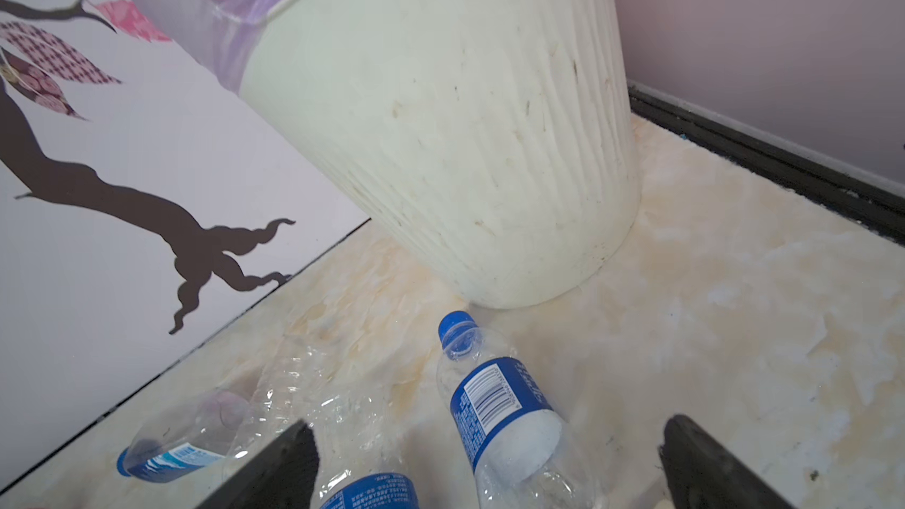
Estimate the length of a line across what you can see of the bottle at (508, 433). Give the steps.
Physical span ≈ 5.5 cm
Edge pixels: (467, 454), (554, 411)
Apparent span = √((554 - 467)² + (454 - 411)²) = 97 px
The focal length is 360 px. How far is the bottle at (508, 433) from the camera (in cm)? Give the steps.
Depth = focal length × physical span / apparent span = 360 × 5.5 / 97 = 20.4 cm
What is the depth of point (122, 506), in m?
0.395
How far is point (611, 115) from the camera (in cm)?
23.2
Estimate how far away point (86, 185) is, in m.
0.437
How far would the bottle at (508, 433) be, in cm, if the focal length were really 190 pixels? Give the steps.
Depth = focal length × physical span / apparent span = 190 × 5.5 / 97 = 10.8 cm
